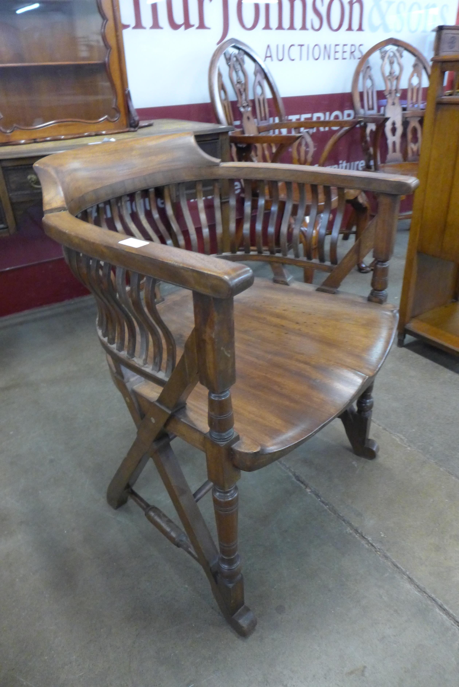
The scene depth at the wooden armrest at 151,257 is 1.05 metres.
Between the point at 300,358 and the turned front leg at 221,450, the one lying at greater depth is the point at 300,358.
The range from the camera to the point at 141,551 is 1.60 metres.
The point at 386,218 lies at roughly 1.48 metres from the camera.
